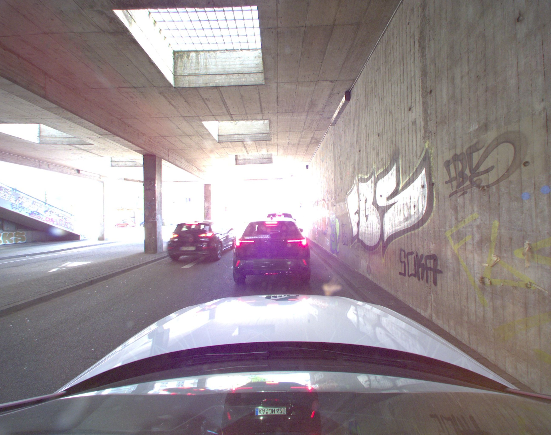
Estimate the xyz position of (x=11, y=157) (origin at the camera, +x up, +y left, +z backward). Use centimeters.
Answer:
(289, 1336, -1028)

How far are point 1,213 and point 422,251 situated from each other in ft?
66.7

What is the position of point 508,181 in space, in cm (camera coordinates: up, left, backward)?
(31, -206, -185)

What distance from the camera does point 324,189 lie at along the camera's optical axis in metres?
9.13

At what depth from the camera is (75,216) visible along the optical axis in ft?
56.1

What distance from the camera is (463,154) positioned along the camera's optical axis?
227cm

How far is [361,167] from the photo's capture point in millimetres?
5028

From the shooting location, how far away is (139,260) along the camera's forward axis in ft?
23.6

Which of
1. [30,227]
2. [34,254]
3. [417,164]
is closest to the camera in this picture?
[417,164]

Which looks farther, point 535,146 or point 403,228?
point 403,228

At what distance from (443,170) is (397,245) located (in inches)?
58.1

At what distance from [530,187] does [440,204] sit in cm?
93

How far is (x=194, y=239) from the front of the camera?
683 centimetres

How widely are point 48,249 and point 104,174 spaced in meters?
5.84

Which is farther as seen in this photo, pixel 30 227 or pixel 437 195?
pixel 30 227

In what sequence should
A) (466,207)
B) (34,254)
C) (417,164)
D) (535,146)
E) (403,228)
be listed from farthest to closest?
(34,254), (403,228), (417,164), (466,207), (535,146)

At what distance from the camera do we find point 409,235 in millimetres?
3251

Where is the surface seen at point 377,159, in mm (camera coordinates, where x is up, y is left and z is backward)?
(1145, -2004, -4231)

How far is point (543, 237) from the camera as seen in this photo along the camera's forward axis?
1.60m

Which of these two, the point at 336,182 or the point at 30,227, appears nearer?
the point at 336,182

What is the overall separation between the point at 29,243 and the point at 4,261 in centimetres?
657

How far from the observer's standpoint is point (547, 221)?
159 cm

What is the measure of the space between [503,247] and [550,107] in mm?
1142
